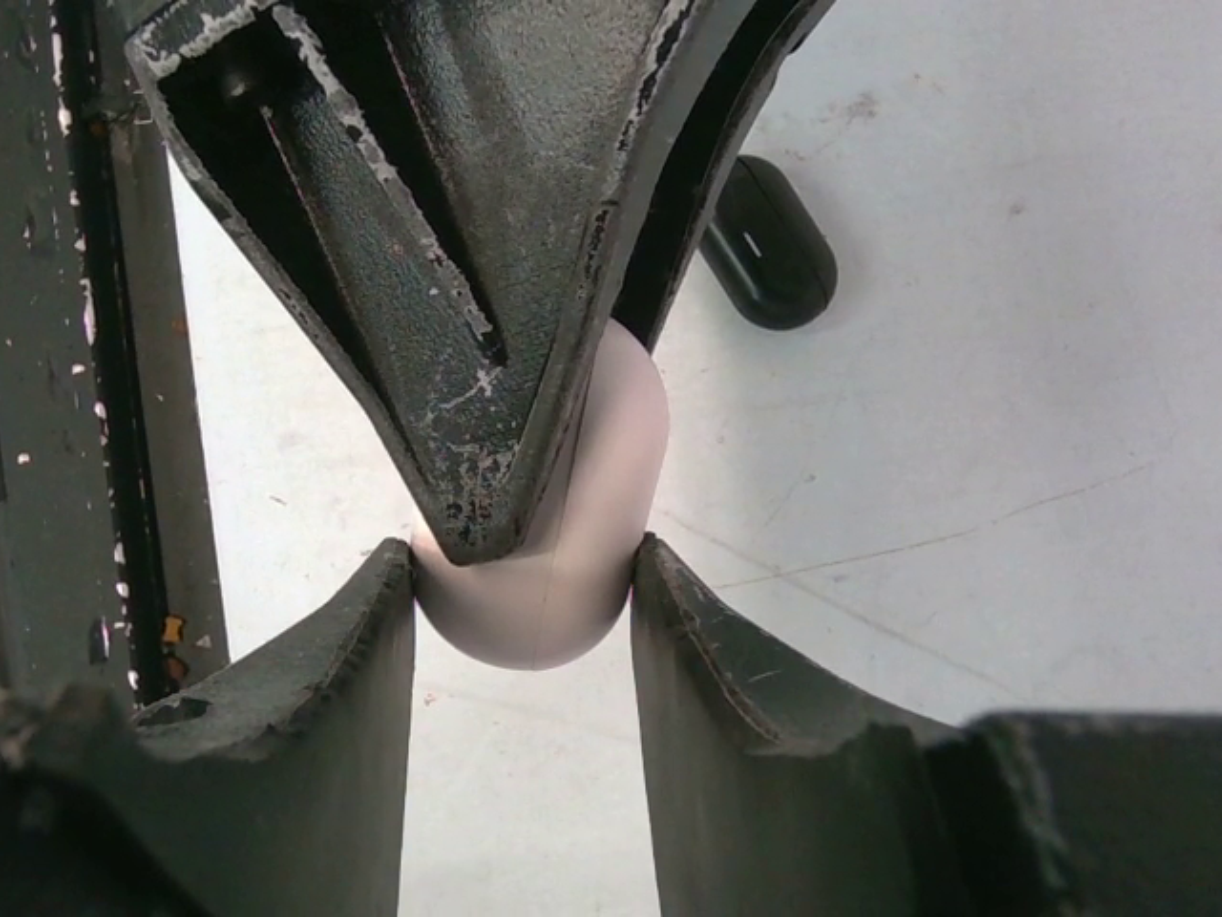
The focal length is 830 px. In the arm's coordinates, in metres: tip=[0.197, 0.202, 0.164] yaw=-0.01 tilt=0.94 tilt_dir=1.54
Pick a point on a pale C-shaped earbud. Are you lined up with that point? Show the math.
Pale C-shaped earbud: pixel (520, 610)
Where the gripper would land if lowered straight down: (525, 558)
Error right in the picture ≈ -0.002 m
Error up in the picture ≈ -0.008 m
Picture right, in the arm's axes = (cos(yaw), sin(yaw)) = (cos(-0.01), sin(-0.01)) = (1.000, -0.010)
Picture up, in the arm's axes = (-sin(yaw), cos(yaw)) = (0.010, 1.000)
Move = error right × picture right + error up × picture up = -0.002 × (1.000, -0.010) + (-0.008) × (0.010, 1.000) = (-0.002, -0.008) m
Target = tip + move = (0.197, 0.202) + (-0.002, -0.008) = (0.195, 0.194) m
Length of the move = √((-0.002)² + (-0.008)²) = 0.008 m
Lined up (within 0.02 m)? 0.008 < 0.02, so yes
